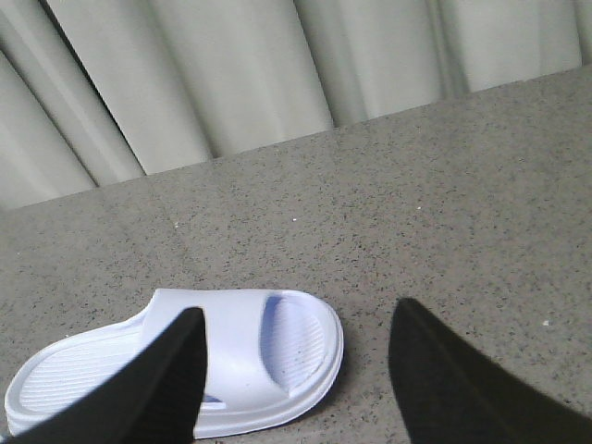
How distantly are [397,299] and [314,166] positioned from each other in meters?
0.23

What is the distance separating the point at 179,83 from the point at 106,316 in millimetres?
301

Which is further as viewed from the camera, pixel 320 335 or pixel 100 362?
pixel 100 362

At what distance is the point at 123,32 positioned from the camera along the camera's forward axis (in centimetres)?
51.1

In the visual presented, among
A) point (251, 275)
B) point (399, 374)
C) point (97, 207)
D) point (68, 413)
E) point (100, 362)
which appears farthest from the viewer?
point (97, 207)

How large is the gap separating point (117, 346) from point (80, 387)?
34mm

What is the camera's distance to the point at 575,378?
24.6cm

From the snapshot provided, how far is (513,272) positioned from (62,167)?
1.862 feet

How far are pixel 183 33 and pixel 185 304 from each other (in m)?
0.37

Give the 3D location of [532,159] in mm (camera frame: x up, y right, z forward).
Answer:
(48, 209, 410)

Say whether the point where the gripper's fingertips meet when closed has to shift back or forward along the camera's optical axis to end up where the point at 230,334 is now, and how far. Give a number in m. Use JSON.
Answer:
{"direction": "forward", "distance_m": 0.166}

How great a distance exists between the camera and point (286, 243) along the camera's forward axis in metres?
0.41

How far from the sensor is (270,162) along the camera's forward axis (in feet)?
1.80

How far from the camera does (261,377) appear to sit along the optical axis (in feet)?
0.85

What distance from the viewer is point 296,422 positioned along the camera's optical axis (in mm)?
272

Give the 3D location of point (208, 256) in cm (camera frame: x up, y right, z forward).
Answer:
(-4.2, -8.6, 43.0)

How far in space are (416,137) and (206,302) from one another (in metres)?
0.31

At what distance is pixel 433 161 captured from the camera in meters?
0.45

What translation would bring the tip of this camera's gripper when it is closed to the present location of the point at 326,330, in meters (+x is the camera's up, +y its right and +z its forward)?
(-0.043, 0.016, 0.169)

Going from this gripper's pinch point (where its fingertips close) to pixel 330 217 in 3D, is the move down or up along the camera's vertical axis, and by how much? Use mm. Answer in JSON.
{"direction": "up", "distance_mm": 27}

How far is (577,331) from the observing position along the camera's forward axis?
26.7 cm

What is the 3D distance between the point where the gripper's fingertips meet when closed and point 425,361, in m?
0.04

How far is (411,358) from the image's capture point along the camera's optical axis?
9.8 centimetres

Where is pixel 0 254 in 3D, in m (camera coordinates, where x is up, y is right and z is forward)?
(-0.051, -0.362, 0.553)

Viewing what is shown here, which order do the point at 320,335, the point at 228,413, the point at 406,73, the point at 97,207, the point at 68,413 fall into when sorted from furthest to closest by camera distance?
the point at 97,207 > the point at 406,73 > the point at 320,335 > the point at 228,413 > the point at 68,413

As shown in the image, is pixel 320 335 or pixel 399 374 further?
pixel 320 335

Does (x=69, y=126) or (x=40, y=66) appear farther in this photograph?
(x=69, y=126)
